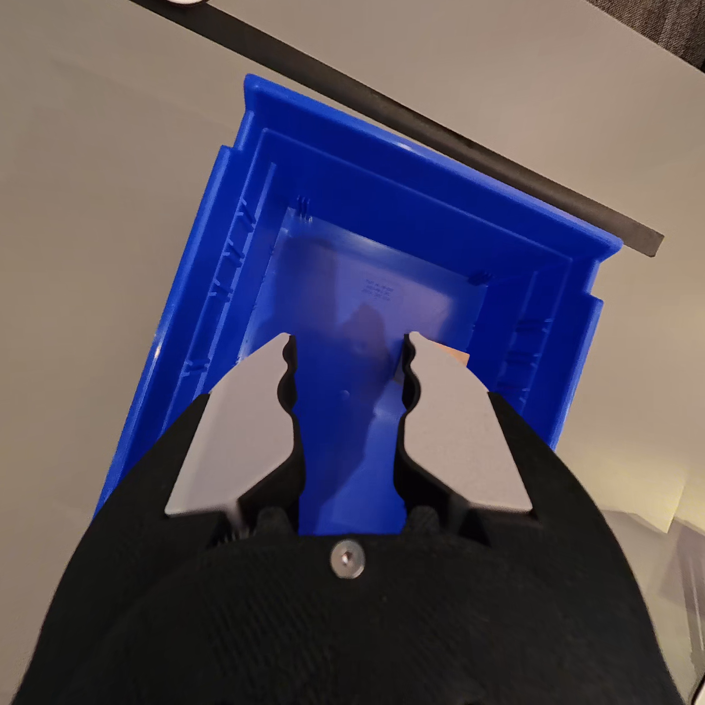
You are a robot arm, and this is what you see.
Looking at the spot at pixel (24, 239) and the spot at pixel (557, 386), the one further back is the spot at pixel (24, 239).
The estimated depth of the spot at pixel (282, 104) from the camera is 14 centimetres.
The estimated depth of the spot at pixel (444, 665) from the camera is 4 centimetres.
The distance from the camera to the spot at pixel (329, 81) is 24 centimetres.
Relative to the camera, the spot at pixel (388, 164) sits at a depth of 16 centimetres.
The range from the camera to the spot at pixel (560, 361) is 17 centimetres.
